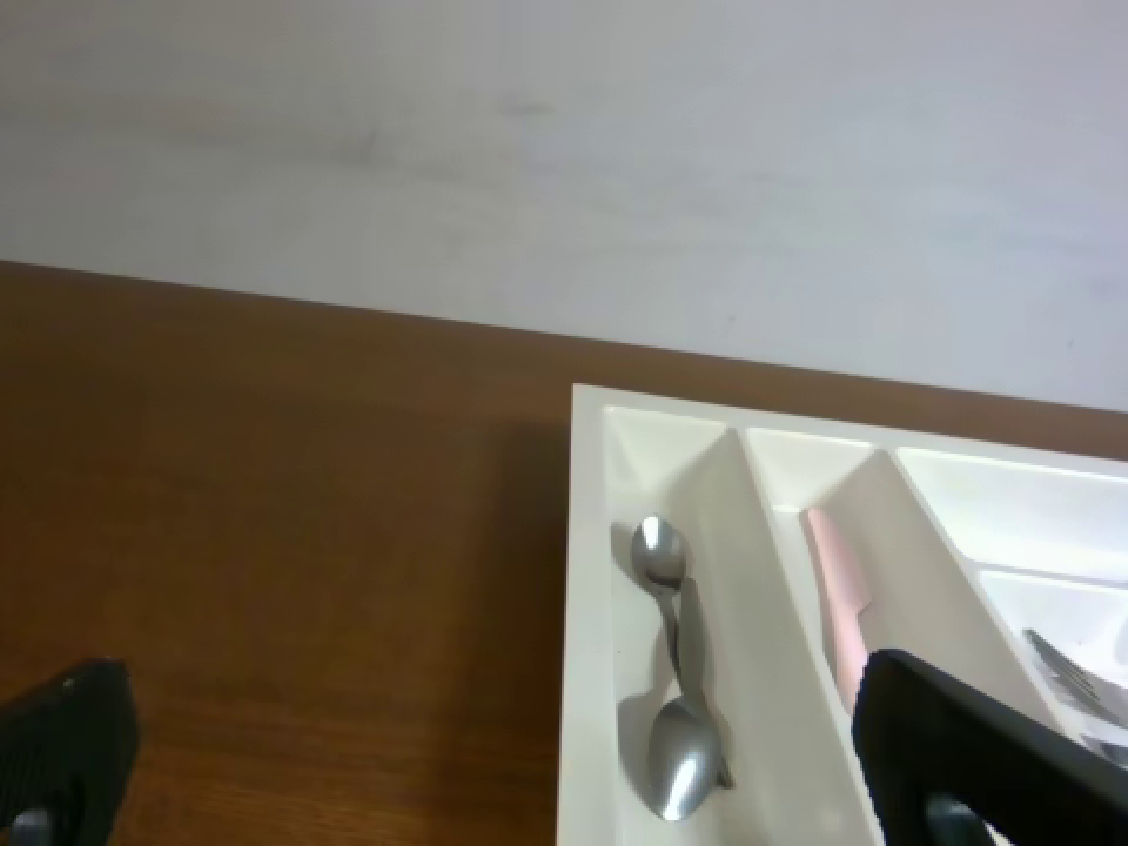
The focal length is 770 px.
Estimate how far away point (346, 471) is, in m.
0.43
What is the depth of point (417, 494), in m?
0.41
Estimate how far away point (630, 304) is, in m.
0.60
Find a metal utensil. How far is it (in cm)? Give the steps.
Pixel: (682, 732)
Opposite edges: (649, 759), (720, 759)
Size in the image = 720 - 649 = 71 px
Actual size ≈ 2.5 cm
Depth = focal length × actual size / size in the image = 770 × 2.5 / 71 = 27.1 cm
